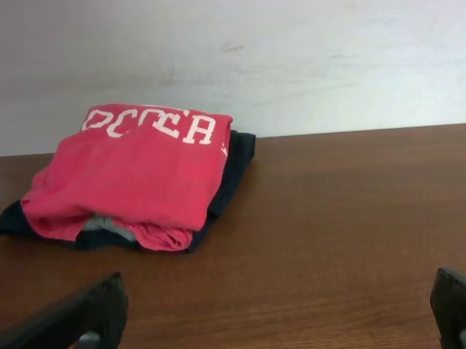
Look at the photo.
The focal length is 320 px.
Operator: Tell me the sideways offset of the dark garment seen at x=12, y=224 relative to the end effector. Give it in millimeters. Answer in JSON. Count right as positive.
Robot: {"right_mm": -334}
Operator: Tell me the sideways offset of the red fabric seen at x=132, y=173 relative to the end effector. Give it in millimeters. Answer in JSON. Count right as positive.
Robot: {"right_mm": -162}
Operator: What advance is still needed to bring the fingertips level with the dark garment seen at x=12, y=224 in millimeters? Answer in JSON.
Robot: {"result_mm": 249}
Operator: How far forward of the tool tip is the red fabric, along the tool axis in millimeters? Answer in JSON.
Robot: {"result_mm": 237}
